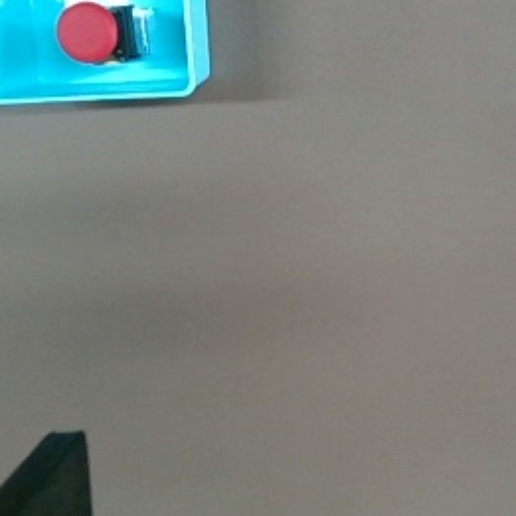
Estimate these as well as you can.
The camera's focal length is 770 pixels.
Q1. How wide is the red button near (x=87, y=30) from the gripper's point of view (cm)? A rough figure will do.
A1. ~4cm

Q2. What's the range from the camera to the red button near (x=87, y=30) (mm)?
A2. ~479mm

